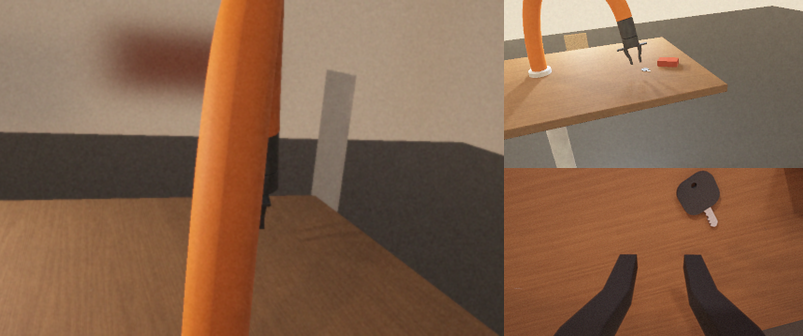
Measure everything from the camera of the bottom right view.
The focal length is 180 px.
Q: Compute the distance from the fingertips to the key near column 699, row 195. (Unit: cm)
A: 5.5 cm
